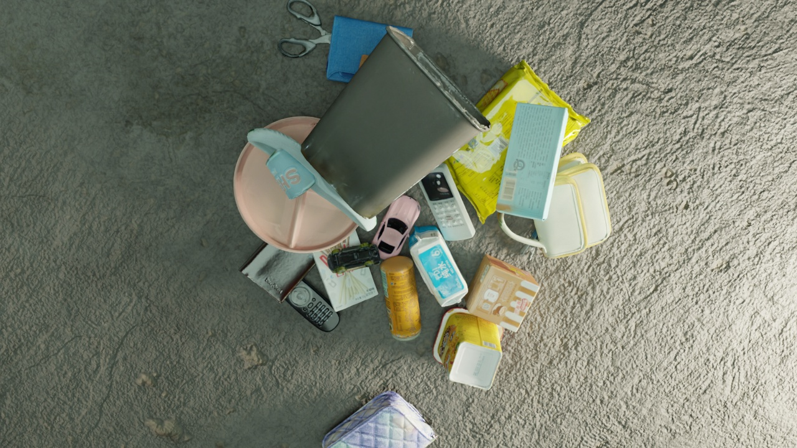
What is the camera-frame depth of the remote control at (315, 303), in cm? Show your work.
Edges: (293, 288), (336, 327)
True span across the line of sight ~ 10.5 cm
Apparent span = sqrt((336 - 293)**2 + (327 - 288)**2) = 58 px
Focal length ~ 570 px
Distance = focal length * true span / apparent span = 570 * 10.5 / 58 = 103.2 cm
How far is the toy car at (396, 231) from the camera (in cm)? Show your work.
Edges: (412, 197), (381, 259)
True span across the line of sight ~ 12.1 cm
Apparent span = sqrt((412 - 381)**2 + (259 - 197)**2) = 69 px
Distance = focal length * true span / apparent span = 570 * 12.1 / 69 = 100.0 cm
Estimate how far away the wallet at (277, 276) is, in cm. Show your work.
Edges: (310, 253), (273, 297)
True span across the line of sight ~ 10.2 cm
Apparent span = sqrt((310 - 273)**2 + (297 - 253)**2) = 57 px
Distance = focal length * true span / apparent span = 570 * 10.2 / 57 = 102.0 cm
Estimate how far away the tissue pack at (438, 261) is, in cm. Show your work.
Edges: (417, 226), (455, 303)
True span across the line of sight ~ 14.9 cm
Apparent span = sqrt((455 - 417)**2 + (303 - 226)**2) = 86 px
Distance = focal length * true span / apparent span = 570 * 14.9 / 86 = 98.8 cm
